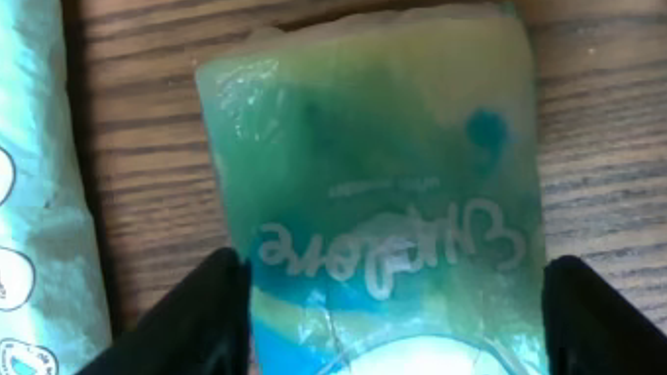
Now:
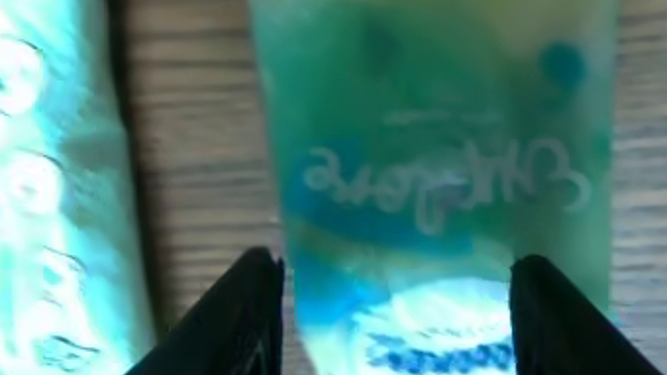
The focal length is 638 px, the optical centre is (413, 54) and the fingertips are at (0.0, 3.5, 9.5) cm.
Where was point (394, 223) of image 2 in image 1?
[347, 289]
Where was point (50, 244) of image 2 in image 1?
[20, 337]
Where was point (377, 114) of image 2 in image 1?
[323, 188]
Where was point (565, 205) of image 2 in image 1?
[503, 261]
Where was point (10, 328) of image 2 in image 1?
out of view
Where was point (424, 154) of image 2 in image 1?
[370, 222]
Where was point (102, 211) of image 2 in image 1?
[72, 299]
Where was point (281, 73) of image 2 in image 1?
[231, 156]
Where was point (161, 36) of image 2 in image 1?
[123, 125]
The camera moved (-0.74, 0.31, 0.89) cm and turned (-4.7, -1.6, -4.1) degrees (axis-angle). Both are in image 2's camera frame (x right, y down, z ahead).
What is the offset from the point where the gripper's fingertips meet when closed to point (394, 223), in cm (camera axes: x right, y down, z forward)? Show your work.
In image 1: (347, 289)
Lens distortion: small
With the camera's turn undone = (347, 289) rotated by (4.7, 1.6, 4.1) degrees = (352, 226)
Disparity in x = 352 − 394 = -42 px
Pixels from centre = 352 − 413 = -61 px
Depth = (focal length × move right − pixels from centre × move ahead) / disparity = (638 × (-0.74) − (-61) × 0.89) / (-42) = (-472.12 − (-54.29)) / (-42) = -417.83 / (-42) = 9.9 cm
Right of the camera = (x − centre x) × depth / focal length = (394 − 413) × 9.9 / 638 = -0.3 cm
Down from the camera = (y − centre y) × depth / focal length = (223 − 54) × 9.9 / 638 = 2.6 cm
Offset = (right, down, depth) − fingertips = (-0.3, 2.6, 9.9) − (0.0, 3.5, 9.5) = (-0.3, -0.9, 0.4) cm
If I closed now, would that point be between the fingertips? maybe
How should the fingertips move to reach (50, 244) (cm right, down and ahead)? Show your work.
In image 1: (20, 337)
Lens distortion: small, but the parallax is too slight for a reliable depth
Depth by eye ≈ 11.0 cm
Right of the camera = (x − centre x) × depth / focal length = (50 − 413) × 11.0 / 638 = -6.3 cm
Down from the camera = (y − centre y) × depth / focal length = (244 − 54) × 11.0 / 638 = 3.3 cm
Offset = (right, down, depth) − fingertips = (-6.3, 3.3, 11.0) − (0.0, 3.5, 9.5) = (-6.3, -0.2, 1.5) cm
If I closed now, would that point be between the fingertips? no
